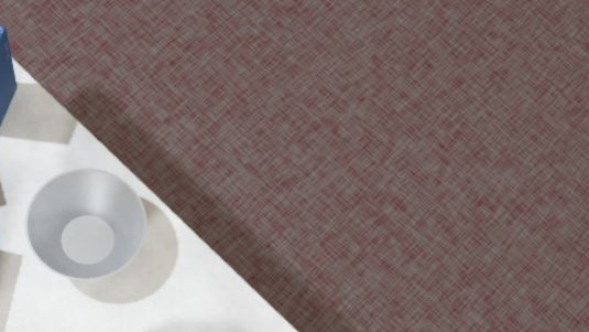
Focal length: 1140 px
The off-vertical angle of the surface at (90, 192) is 33 degrees.
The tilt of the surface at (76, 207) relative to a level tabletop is 56 degrees.
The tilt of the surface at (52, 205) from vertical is 33 degrees.
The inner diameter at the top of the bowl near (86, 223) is 0.113 m.
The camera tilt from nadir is 25 degrees.
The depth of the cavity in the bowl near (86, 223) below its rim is 0.047 m.
